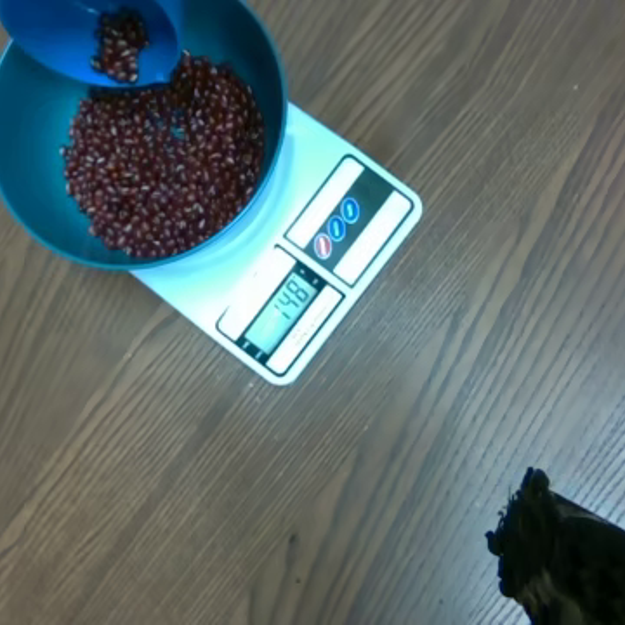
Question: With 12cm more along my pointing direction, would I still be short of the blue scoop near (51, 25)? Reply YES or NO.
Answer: YES

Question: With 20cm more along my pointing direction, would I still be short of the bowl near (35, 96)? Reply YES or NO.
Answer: YES

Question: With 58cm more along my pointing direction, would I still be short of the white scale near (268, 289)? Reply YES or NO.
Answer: NO

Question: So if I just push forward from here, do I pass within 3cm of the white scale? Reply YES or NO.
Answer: NO

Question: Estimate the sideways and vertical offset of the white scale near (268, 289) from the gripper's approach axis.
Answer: 1.2cm to the right / 7.4cm down

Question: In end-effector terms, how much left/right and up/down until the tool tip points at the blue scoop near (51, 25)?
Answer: 10.3cm to the left / 7.9cm up

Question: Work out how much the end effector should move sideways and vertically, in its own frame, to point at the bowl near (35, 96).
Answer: 12.7cm to the left / 4.1cm up

